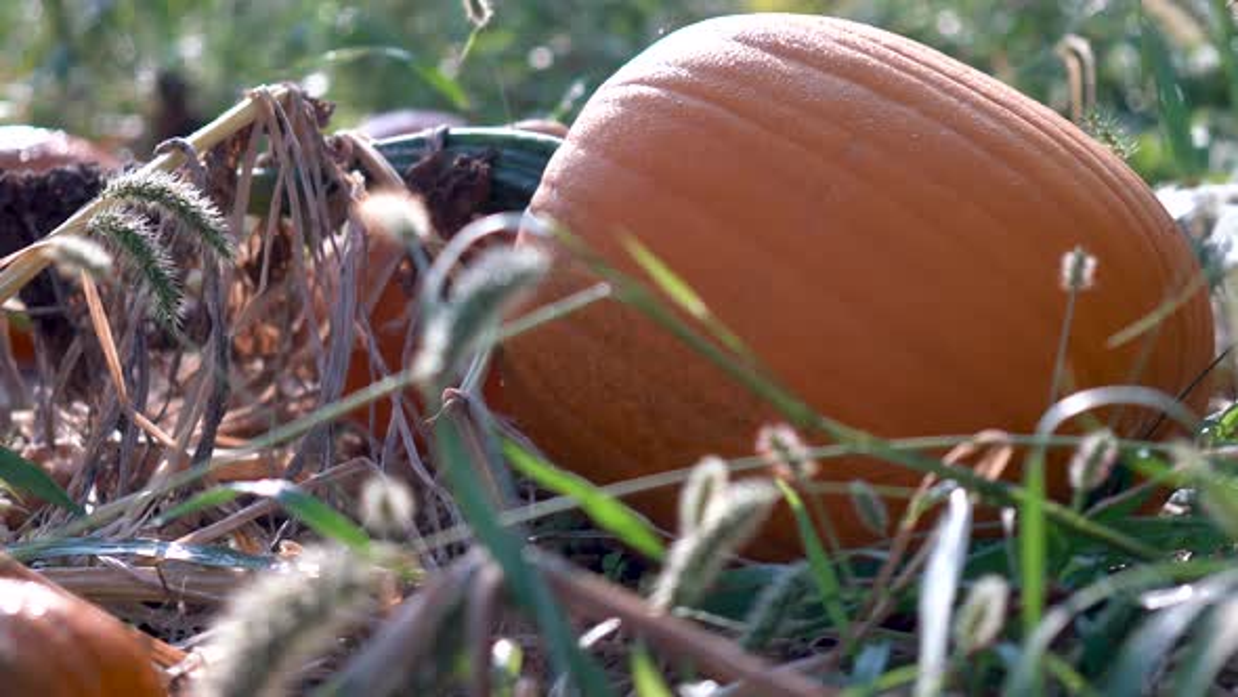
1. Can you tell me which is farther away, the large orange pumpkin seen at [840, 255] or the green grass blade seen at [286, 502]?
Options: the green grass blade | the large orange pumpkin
the large orange pumpkin
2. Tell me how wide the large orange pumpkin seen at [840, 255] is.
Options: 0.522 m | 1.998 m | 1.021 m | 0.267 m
0.267 m
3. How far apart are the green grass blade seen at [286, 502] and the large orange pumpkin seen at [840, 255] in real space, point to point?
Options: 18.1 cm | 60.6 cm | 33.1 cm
33.1 cm
